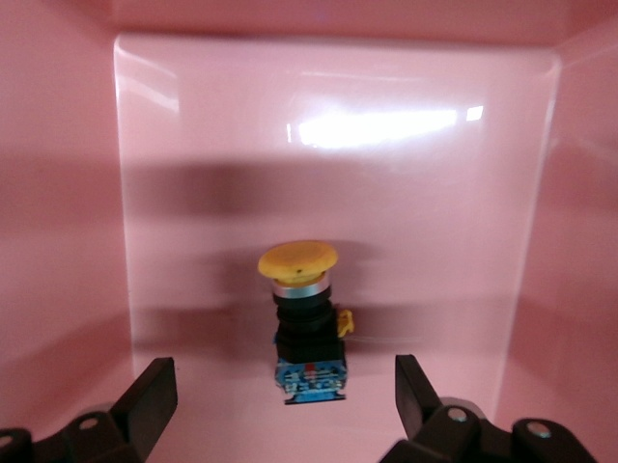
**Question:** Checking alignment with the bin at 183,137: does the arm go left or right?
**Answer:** My answer: left.

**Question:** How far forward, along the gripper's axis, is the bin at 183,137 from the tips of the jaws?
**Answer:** That'd be 4.3 cm.

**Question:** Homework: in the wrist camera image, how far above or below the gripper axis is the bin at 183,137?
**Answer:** Jog 10.5 cm up.

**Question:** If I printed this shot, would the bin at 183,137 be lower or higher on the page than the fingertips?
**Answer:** The bin at 183,137 is higher in the shot.

